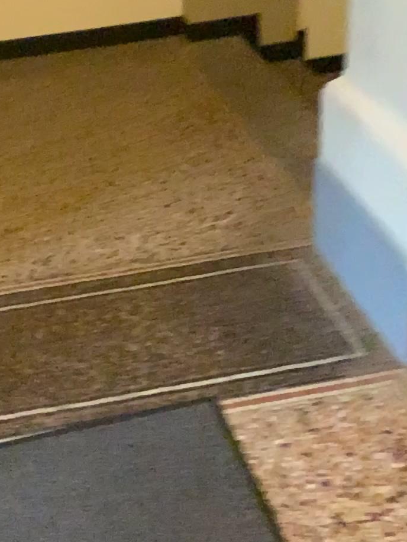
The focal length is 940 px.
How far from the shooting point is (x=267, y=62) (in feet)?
14.0

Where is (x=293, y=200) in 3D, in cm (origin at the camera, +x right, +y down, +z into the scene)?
(29, -23, 311)

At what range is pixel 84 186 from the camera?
3.27m

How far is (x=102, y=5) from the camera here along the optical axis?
14.8 ft

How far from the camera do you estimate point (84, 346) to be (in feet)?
8.08

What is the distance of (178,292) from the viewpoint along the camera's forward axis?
2.66 meters

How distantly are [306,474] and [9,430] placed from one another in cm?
69

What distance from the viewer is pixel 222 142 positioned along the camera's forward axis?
139 inches

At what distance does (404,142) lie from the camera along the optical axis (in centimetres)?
224

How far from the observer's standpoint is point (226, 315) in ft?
8.36

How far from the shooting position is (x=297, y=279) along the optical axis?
268 cm

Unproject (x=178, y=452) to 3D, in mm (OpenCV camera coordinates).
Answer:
(-57, 403, 2103)

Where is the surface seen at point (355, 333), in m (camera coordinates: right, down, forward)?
(0.39, 0.16, 2.44)
